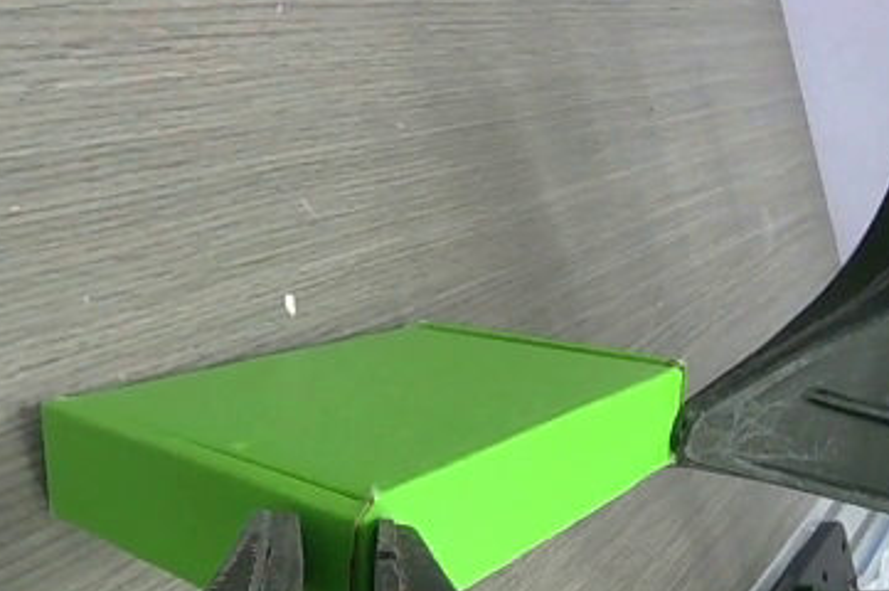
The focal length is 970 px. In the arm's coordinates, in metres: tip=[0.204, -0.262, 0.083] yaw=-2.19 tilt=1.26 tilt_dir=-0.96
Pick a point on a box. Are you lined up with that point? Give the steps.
Box: pixel (483, 439)
Spot straight below the gripper: (208, 559)
Gap right in the picture ≈ 0.035 m
Gap up in the picture ≈ 0.021 m
Picture right, in the arm's axes = (cos(yaw), sin(yaw)) = (cos(-2.19), sin(-2.19)) = (-0.580, -0.814)
Picture up, in the arm's axes = (-sin(yaw), cos(yaw)) = (0.814, -0.580)
Move = gap right × picture right + gap up × picture up = 0.035 × (-0.580, -0.814) + 0.021 × (0.814, -0.580) = (-0.003, -0.041) m
Goal = tip + move = (0.204, -0.262) + (-0.003, -0.041) = (0.201, -0.303) m
Distance to move = √((-0.003)² + (-0.041)²) = 0.041 m
Lined up (within 0.02 m)? 0.041 ≥ 0.02, so no
